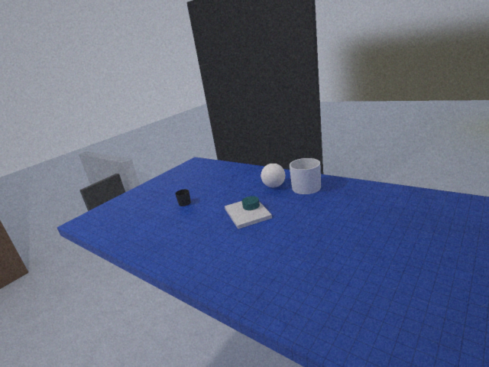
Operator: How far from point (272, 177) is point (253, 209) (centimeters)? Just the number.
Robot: 12
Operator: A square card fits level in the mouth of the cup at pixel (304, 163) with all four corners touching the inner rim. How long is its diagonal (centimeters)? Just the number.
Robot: 7
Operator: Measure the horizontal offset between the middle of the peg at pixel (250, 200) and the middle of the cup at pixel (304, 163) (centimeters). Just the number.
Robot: 17
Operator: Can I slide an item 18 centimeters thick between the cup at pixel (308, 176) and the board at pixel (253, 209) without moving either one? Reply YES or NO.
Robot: NO
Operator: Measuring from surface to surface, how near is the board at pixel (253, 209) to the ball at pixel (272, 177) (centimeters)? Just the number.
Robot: 6
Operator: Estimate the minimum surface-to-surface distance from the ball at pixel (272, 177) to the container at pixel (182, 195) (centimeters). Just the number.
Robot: 20
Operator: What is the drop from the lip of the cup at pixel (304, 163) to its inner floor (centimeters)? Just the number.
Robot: 7
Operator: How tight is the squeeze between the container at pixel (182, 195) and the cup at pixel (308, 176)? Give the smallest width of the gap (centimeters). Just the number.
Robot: 28
